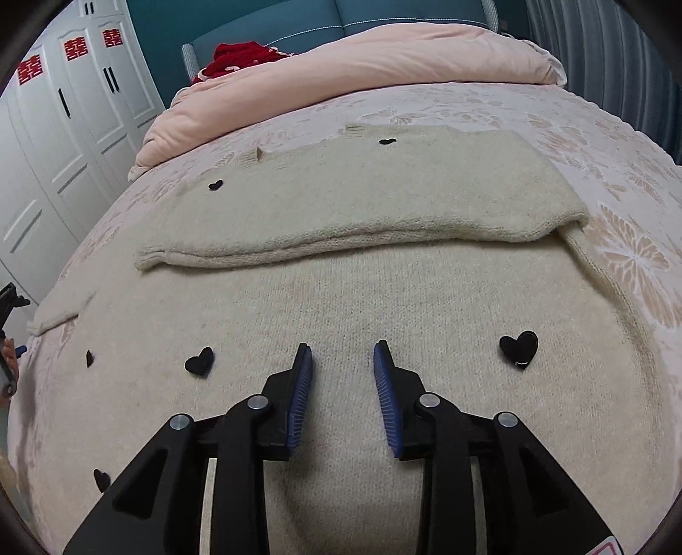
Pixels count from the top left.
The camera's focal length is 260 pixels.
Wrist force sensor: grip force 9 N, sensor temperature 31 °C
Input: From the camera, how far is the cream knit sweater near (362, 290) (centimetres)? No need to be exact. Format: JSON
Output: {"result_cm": 14}
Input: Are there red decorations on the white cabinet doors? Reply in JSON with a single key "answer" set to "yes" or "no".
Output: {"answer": "yes"}
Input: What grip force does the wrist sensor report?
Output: The wrist sensor reports a grip force of 9 N.
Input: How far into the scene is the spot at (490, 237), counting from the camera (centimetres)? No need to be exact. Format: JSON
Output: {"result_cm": 14}
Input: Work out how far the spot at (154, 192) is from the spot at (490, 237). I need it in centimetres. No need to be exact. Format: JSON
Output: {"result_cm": 63}
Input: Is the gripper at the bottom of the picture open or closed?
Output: The gripper is open, with a gap between its two jaws.
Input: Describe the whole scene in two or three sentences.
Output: A cream knitted garment with small black hearts lies partly folded on a bed with a pale floral cover, and a black gripper with blue pads reaches over it. A pink quilt is bundled near the blue headboard, with something red beside it. White cabinets with red decorations stand on the left, and a grey-blue curtain hangs on the right.
